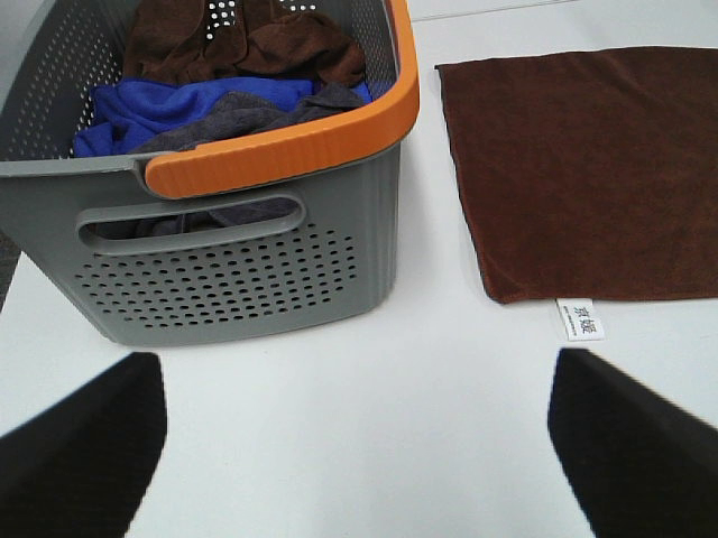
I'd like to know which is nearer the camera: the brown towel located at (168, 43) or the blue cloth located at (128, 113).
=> the blue cloth
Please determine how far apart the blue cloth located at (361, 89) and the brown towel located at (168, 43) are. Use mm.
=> approx. 192 mm
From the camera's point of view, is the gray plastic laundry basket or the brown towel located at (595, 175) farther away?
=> the brown towel
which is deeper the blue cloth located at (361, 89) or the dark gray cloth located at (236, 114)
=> the blue cloth
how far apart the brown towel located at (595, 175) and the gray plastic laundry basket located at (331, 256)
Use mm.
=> approx. 285 mm
